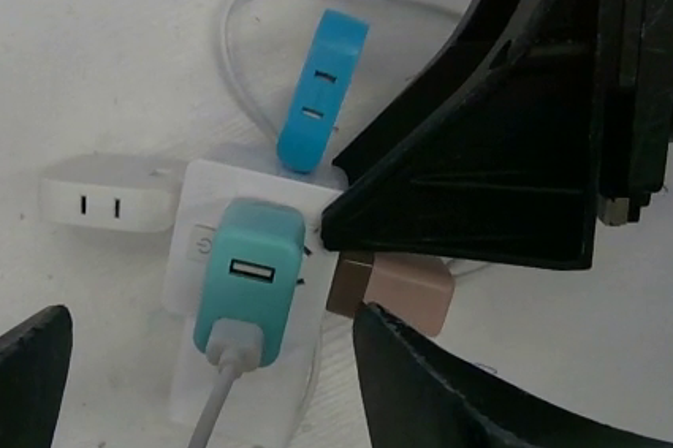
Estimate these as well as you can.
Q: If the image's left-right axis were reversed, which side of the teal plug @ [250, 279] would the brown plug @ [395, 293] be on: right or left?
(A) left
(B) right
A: A
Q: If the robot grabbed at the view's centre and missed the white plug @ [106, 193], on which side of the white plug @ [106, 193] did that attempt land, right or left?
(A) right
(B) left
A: A
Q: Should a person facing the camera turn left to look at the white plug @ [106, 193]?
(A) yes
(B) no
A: B
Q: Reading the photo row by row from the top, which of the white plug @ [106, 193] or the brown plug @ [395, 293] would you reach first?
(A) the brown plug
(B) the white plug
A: B
